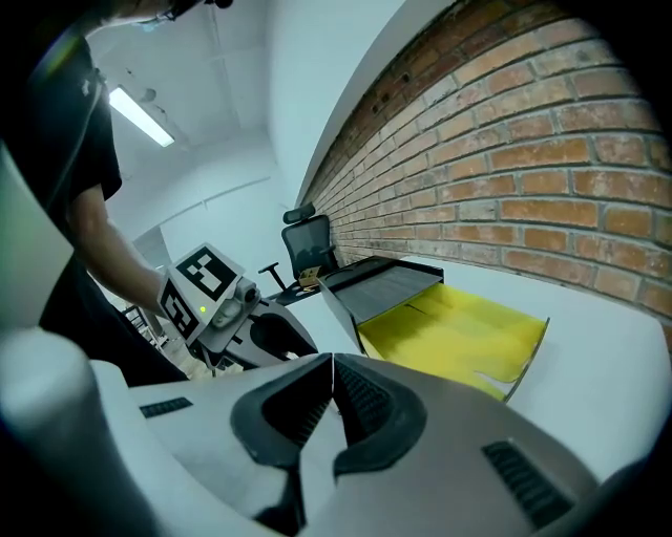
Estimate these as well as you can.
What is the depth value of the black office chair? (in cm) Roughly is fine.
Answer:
149 centimeters.
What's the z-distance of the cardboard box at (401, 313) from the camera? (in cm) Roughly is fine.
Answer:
30 centimeters.
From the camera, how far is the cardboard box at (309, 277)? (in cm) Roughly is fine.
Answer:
139 centimeters.
